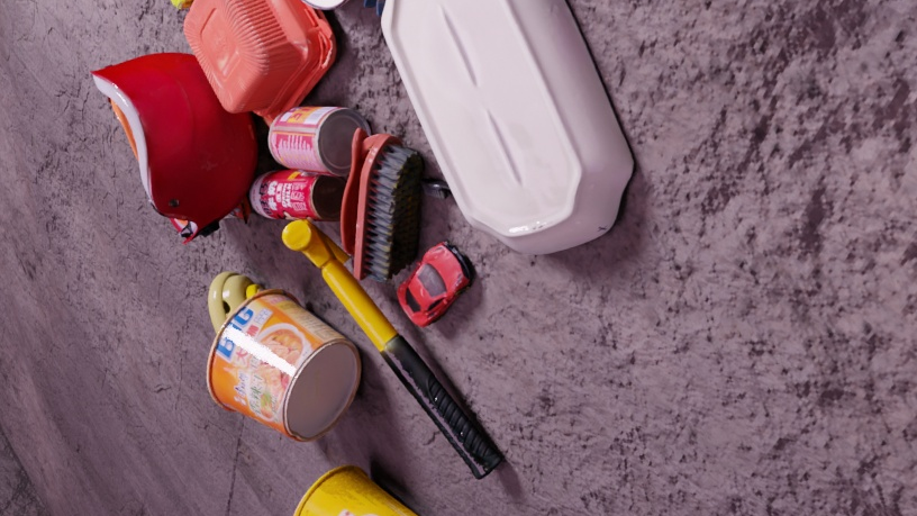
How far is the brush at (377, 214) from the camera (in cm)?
96.4
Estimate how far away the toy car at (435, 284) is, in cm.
96.2
